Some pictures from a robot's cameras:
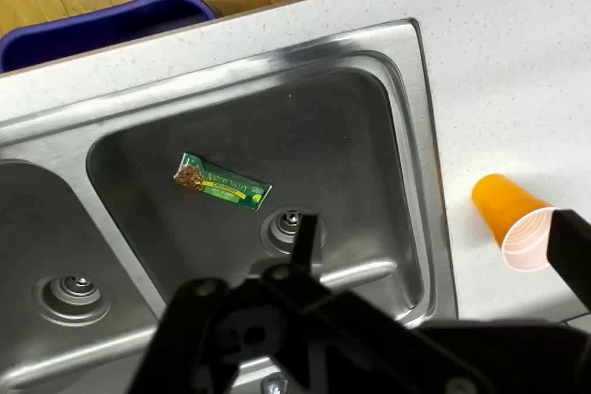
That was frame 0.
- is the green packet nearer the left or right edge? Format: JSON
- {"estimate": "left"}
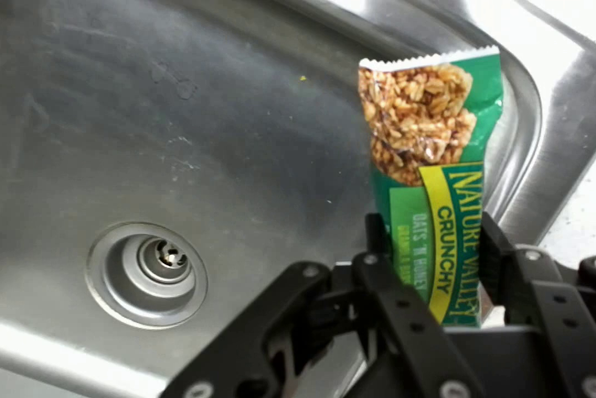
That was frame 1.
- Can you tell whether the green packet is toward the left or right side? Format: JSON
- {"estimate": "right"}
